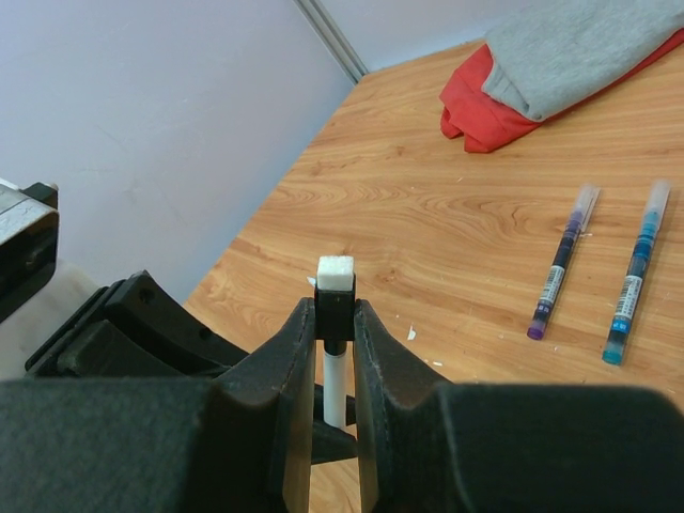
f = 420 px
Query: So how far away from us is the point at column 288, row 80 in this picture in centimeters?
Result: 83
Query: How much is the distance from the point at column 27, row 215 to the point at column 300, row 224 in centimeters?
Result: 49
Query: Identify the one closer to the camera: the point at column 245, row 129 or the point at column 364, row 447.
Result: point at column 364, row 447
Query: hey which is further back, the point at column 300, row 224 or the point at column 27, row 215
Result: point at column 300, row 224
Query: Camera distance of the point at column 196, row 35 in centimeters?
Result: 72
Query: how far is the point at column 277, row 328 from the point at column 245, row 129 in real life
I need it in centimeters.
Result: 46
Query: How far from the camera would you say the point at column 277, row 328 is in centimeters?
Result: 50
